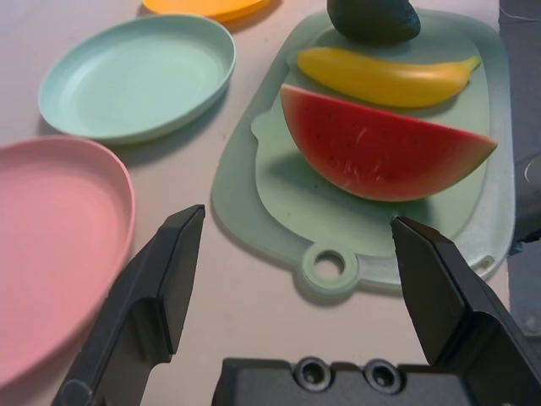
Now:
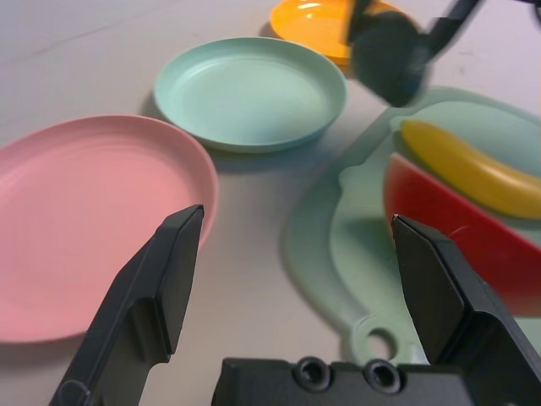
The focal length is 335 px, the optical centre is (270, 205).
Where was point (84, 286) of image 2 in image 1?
[28, 323]
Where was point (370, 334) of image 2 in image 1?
[317, 261]
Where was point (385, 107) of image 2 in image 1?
[280, 47]
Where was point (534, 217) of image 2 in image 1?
[437, 101]
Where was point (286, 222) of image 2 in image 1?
[213, 188]
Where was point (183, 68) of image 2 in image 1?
[64, 75]
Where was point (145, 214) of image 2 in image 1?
[71, 232]
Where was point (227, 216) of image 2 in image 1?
[154, 204]
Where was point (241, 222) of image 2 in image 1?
[169, 205]
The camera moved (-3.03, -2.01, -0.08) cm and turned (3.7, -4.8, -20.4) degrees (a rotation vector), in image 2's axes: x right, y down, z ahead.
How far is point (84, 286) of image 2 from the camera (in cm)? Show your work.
Same point in image 1: (28, 323)
Lens distortion: small
Without the rotation = (28, 323) rotated by (-3.7, 4.8, 20.4) degrees = (37, 256)
Disparity in x = 37 − 84 = -47 px
Pixels from centre = 37 − 270 = -233 px
Depth = (focal length × move right − pixels from centre × move ahead) ÷ disparity = (335 × (-3.03) − (-233) × (-0.08)) ÷ (-47) = (-1015.05 − 18.64) ÷ (-47) = -1033.69 ÷ (-47) = 22.0 cm
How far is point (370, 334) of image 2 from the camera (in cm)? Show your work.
Same point in image 1: (317, 261)
Lens distortion: small
Without the rotation = (317, 261) rotated by (-3.7, 4.8, 20.4) degrees = (319, 302)
Disparity in x = 319 − 370 = -51 px
Pixels from centre = 319 − 270 = 49 px
Depth = (focal length × move right − pixels from centre × move ahead) ÷ disparity = (335 × (-3.03) − 49 × (-0.08)) ÷ (-51) = (-1015.05 − (-3.92)) ÷ (-51) = -1011.13 ÷ (-51) = 19.8 cm
